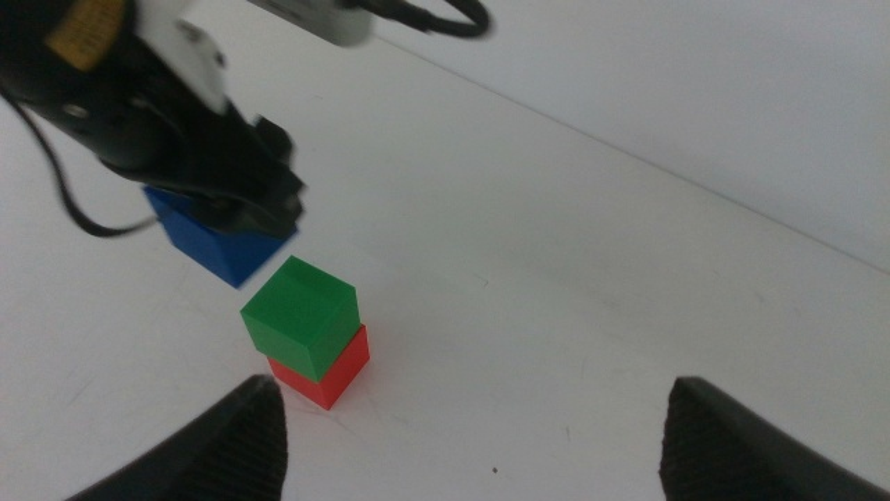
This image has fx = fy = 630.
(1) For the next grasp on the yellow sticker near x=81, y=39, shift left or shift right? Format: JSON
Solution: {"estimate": "left"}
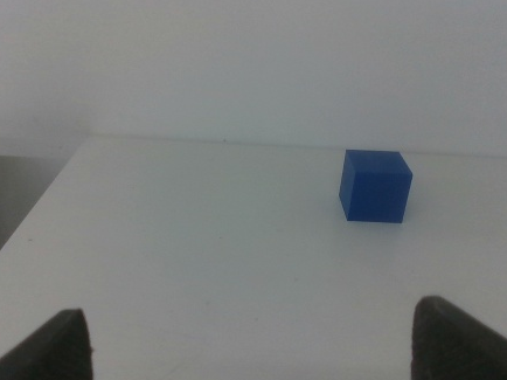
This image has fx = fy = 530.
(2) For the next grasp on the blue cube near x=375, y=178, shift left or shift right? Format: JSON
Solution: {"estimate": "right"}
